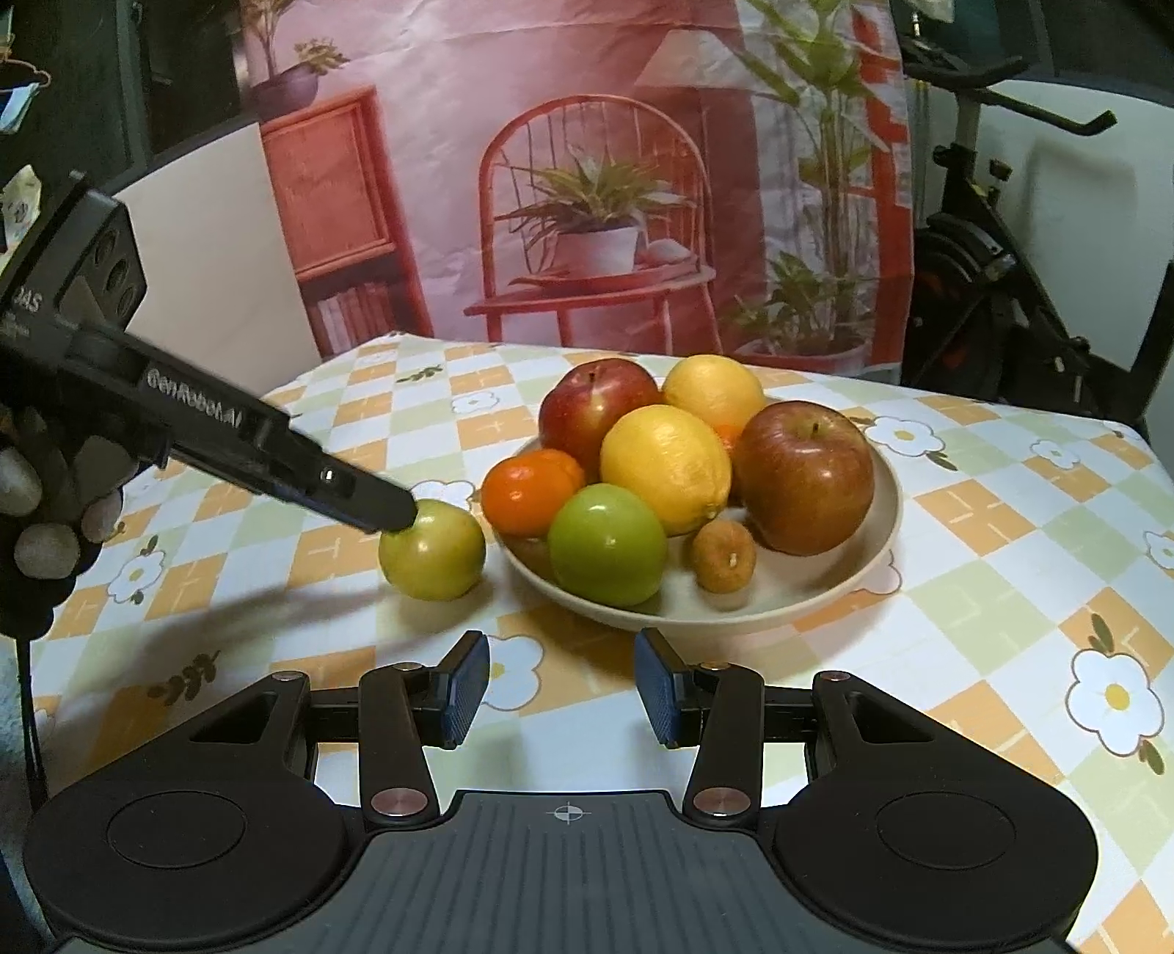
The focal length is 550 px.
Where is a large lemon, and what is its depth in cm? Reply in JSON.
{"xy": [658, 452], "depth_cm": 22.1}
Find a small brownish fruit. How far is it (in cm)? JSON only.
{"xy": [723, 555], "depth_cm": 20.2}
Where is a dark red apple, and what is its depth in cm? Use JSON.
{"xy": [800, 459], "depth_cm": 19.6}
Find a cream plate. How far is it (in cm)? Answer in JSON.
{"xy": [789, 588], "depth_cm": 21.0}
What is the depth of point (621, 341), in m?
0.967
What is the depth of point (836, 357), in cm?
104.6
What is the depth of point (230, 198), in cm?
91.5
